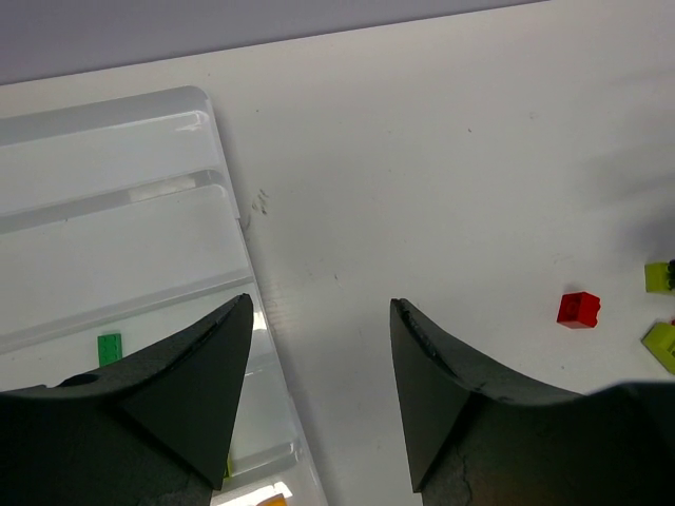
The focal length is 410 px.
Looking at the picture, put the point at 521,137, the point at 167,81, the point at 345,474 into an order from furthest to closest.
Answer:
the point at 521,137 > the point at 167,81 > the point at 345,474

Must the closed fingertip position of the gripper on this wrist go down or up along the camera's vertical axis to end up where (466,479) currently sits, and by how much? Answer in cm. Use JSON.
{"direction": "down", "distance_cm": 2.0}

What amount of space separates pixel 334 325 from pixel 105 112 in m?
0.294

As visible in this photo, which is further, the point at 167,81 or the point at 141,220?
the point at 167,81

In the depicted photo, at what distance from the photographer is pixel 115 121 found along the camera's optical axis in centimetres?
39.2

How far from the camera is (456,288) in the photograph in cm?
41.7

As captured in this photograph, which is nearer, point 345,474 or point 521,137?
point 345,474

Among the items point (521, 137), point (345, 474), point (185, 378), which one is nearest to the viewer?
point (185, 378)

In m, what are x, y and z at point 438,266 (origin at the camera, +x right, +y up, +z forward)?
(0.104, -0.011, 0.419)

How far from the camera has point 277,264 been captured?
0.395 m

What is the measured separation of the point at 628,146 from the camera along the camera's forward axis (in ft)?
1.592

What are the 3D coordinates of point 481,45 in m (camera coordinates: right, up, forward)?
(0.171, 0.247, 0.482)

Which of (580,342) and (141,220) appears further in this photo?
(580,342)

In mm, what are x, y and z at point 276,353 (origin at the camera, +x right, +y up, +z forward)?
(-54, -89, 374)

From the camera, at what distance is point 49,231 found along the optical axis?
1.200 feet

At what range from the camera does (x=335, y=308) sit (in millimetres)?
394

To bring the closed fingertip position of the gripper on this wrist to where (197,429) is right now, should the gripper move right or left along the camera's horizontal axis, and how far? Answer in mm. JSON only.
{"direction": "left", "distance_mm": 26}

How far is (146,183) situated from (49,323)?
0.483 ft

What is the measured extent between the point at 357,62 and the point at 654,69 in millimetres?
384

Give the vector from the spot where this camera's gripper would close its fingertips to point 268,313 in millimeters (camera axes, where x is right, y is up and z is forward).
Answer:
(-57, -36, 234)

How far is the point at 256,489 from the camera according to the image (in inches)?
13.77

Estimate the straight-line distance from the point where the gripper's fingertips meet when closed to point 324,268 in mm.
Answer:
252

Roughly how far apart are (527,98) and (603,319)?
0.263 meters

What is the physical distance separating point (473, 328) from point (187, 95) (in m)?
0.363

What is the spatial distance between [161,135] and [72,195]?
98 millimetres

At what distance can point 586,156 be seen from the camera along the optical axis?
473 mm

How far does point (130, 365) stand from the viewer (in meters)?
0.084
